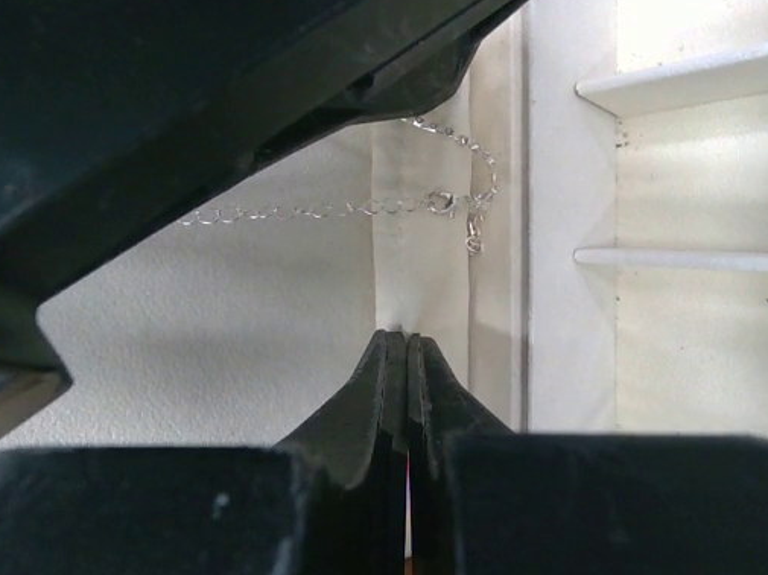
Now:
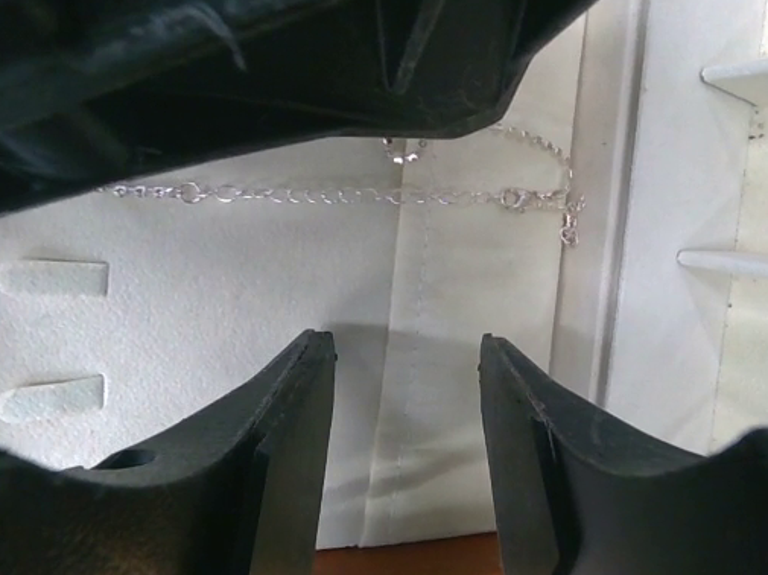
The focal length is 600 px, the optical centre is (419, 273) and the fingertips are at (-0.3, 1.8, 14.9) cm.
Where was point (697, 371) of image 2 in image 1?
[599, 363]
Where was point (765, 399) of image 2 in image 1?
[654, 385]
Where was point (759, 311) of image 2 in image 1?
[642, 301]
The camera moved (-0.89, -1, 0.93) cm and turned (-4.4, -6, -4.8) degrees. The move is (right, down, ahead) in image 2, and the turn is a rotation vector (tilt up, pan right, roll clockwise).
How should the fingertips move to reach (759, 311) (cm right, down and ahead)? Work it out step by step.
Match in image 1: (642, 301)
Lens distortion: small
Corrected for the turn = (642, 301) rotated by (4.4, 6, 4.8) degrees = (715, 277)
Parallax in x = 715 - 759 = -44 px
Pixels from centre = 715 - 419 = 296 px
Depth = (focal length * move right - pixels from centre * move ahead) / parallax = (600 * (-0.89) - 296 * 0.93) / (-44) = (-534 - 275.28) / (-44) = -809.28 / (-44) = 18.4 cm
Right of the camera ≈ 10.6 cm
Down from the camera ≈ 1.2 cm
Offset = (right, down, depth) - fingertips = (10.6, 1.2, 18.4) - (-0.3, 1.8, 14.9) = (10.9, -0.6, 3.5) cm
Between the fingers? no
